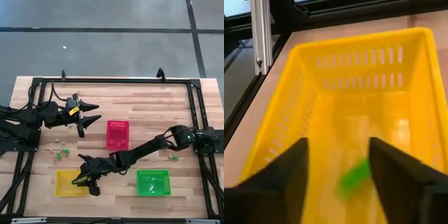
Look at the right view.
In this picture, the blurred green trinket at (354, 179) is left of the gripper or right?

Right.

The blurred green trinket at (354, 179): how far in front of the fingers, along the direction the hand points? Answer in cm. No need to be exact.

Approx. 3cm.

